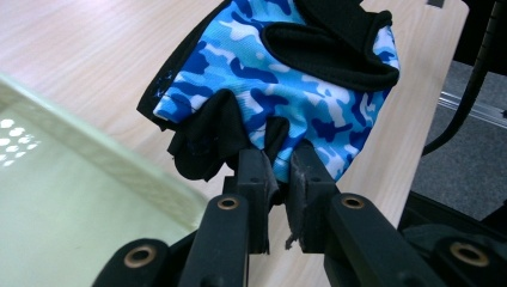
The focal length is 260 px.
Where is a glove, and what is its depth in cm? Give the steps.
Pixel: (276, 77)
Endpoints: (146, 90), (389, 90)
Size in the image = 389 − 146 = 243 px
Actual size ≈ 9.4 cm
Distance from the camera = focal length × actual size ÷ size in the image = 260 × 9.4 ÷ 243 = 10.1 cm
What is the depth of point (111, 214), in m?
0.20
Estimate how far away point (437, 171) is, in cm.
104.6
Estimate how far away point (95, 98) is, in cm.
26.7
